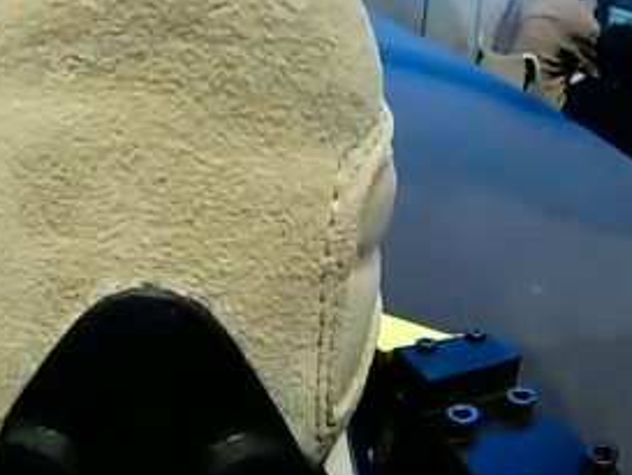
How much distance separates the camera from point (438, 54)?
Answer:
Around 64.5 centimeters.
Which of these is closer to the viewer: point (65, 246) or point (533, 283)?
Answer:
Point (65, 246).
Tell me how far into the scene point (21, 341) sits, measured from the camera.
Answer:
Around 6.6 centimeters.
